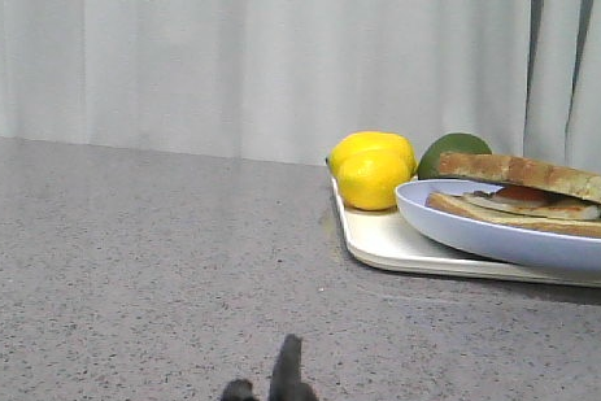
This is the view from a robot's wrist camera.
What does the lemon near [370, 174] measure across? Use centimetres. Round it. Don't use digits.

Six centimetres

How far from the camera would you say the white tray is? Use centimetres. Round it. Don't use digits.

Fifty-two centimetres

